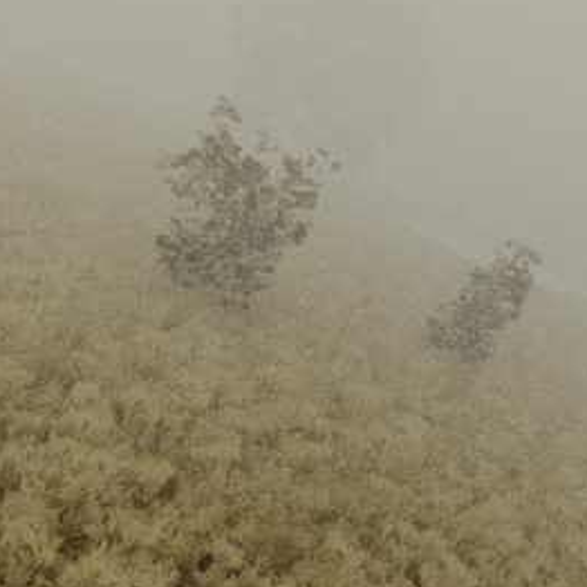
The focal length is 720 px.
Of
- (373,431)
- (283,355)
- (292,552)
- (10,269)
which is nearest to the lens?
(292,552)

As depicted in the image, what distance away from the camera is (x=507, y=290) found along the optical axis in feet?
56.5

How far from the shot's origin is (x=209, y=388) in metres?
11.4

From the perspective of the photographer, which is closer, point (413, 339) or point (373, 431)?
point (373, 431)

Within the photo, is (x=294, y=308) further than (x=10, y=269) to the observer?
Yes

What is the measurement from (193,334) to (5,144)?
12.0 metres

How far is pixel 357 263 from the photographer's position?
24.8 meters

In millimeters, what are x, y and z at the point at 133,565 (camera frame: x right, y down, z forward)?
(-1370, 2446, 6999)

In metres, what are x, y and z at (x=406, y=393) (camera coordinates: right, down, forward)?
(2.29, 1.94, 14.00)

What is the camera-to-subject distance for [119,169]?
25162 mm

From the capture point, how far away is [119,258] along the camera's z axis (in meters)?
15.5

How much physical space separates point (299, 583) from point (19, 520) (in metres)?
2.60

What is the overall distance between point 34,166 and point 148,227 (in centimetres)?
405

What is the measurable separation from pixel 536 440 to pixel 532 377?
4.25 metres

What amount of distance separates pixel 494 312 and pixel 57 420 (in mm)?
10948

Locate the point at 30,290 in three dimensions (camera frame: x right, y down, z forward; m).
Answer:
(-4.16, -0.09, 12.73)

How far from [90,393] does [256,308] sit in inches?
211

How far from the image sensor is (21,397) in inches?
357

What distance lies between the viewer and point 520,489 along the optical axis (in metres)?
12.0

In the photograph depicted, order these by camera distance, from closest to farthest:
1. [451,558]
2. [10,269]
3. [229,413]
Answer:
[451,558] → [229,413] → [10,269]

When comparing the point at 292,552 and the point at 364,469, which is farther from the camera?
the point at 364,469

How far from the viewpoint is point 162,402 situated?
10.3 m
